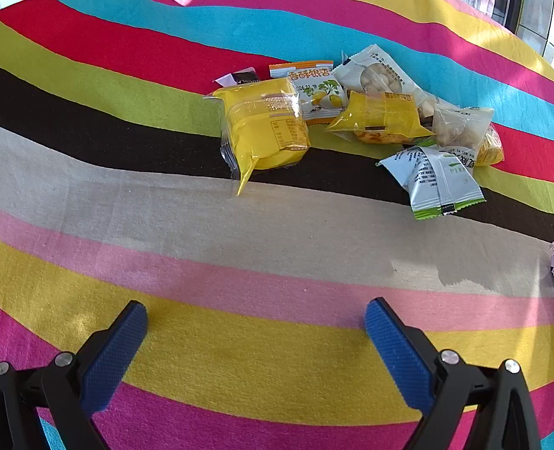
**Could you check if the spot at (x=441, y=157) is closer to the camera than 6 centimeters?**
no

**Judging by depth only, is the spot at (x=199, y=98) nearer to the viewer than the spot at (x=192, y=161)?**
no

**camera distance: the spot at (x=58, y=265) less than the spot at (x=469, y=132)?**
yes

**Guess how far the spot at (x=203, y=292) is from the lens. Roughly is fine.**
I'd say 12 centimeters.

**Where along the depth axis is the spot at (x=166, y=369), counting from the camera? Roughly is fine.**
About 9 centimeters from the camera.

